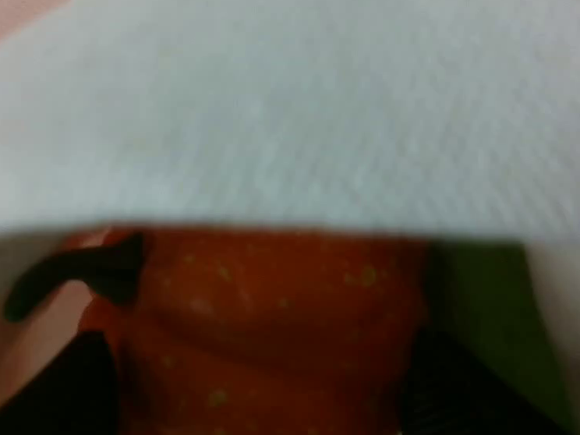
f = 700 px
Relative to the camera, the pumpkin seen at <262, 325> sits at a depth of 10.5 centimetres.
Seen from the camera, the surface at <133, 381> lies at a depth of 11.0 centimetres.
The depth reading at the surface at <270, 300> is 10.5 centimetres.
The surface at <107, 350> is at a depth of 10.7 centimetres.
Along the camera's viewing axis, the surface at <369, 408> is 11.1 centimetres out.
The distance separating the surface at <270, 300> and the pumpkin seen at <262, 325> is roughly 0.4 centimetres.
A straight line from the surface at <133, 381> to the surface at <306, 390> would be 2.7 centimetres long.
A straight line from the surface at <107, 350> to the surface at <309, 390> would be 3.1 centimetres long.
